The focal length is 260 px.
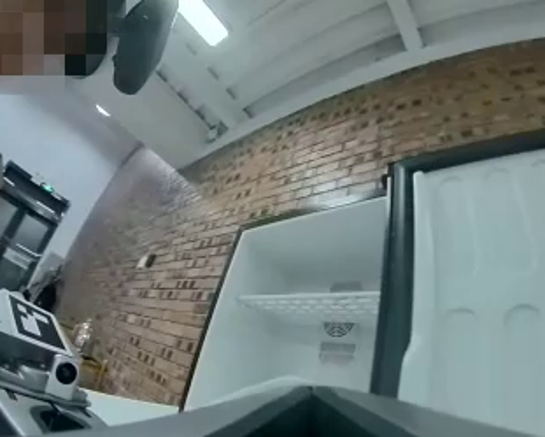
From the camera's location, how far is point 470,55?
40.13 inches

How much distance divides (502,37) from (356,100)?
86.6cm

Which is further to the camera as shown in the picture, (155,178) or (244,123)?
(155,178)

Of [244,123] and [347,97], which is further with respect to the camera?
[244,123]

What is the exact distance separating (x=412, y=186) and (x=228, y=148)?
75.96 inches

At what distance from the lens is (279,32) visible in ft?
5.68

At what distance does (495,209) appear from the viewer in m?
0.23

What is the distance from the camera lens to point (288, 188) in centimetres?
125.2

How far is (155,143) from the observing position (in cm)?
248.3

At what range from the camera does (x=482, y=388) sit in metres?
0.14

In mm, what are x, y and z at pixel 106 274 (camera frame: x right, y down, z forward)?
(-1646, 503, 2412)

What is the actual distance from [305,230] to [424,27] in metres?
1.66

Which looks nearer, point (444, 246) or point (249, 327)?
point (444, 246)

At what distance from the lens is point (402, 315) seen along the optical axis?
22.6 centimetres

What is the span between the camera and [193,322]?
113.6cm

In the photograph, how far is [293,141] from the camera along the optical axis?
59.09 inches

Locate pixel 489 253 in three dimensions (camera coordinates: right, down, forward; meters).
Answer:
(0.210, 0.029, 0.205)

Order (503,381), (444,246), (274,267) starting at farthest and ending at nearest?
(274,267), (444,246), (503,381)

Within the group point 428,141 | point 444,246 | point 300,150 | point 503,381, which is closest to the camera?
point 503,381

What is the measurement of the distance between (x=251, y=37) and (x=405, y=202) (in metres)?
2.02

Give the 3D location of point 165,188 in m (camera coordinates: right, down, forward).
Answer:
(-1.038, -0.300, 2.566)

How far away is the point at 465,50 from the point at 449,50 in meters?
0.09

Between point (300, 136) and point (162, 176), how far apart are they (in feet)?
6.51
